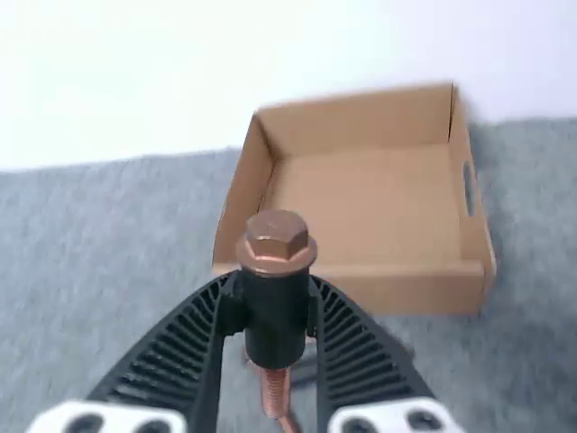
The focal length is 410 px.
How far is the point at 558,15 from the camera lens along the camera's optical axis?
12.98 inches

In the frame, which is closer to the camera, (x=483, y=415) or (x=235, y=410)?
(x=483, y=415)

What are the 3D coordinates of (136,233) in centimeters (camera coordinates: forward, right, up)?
(44.3, -17.5, -1.8)

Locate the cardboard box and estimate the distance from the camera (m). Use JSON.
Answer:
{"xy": [397, 280], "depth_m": 0.269}

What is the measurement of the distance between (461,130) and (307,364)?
0.776ft

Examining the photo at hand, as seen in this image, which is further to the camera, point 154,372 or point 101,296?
point 101,296

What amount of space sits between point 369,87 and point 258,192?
15.2 centimetres

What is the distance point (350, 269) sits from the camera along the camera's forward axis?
278 millimetres

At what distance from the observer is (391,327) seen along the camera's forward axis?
1.016 ft

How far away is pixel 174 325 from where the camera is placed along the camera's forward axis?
99 mm

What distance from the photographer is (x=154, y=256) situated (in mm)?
415

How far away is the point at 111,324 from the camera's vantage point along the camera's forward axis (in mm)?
375

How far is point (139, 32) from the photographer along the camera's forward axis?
39.0 centimetres

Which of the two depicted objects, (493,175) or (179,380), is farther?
(493,175)

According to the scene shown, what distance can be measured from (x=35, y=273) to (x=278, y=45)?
0.35m

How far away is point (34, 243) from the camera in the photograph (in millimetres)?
474

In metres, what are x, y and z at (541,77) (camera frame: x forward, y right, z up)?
(0.372, 0.223, 0.127)

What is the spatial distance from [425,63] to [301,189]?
0.17 meters
